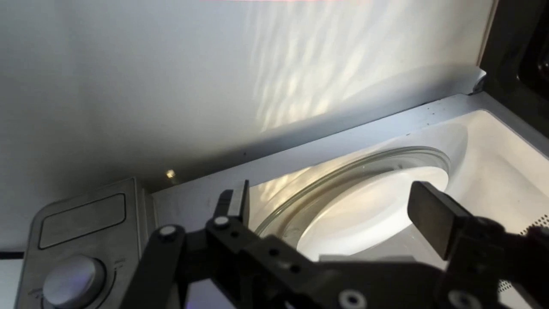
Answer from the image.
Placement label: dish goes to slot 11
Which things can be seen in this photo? A microwave, a white dish, a glass turntable, a knob and black gripper jaws
I'd like the distance from the camera to the point at (496, 36). No need to be exact. Tell me briefly. About 26cm from the camera.
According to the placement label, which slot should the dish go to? The dish should go to slot 11.
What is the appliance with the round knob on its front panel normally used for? Heating food
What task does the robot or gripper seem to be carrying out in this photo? It seems to be putting a dish into a microwave or taking one out.
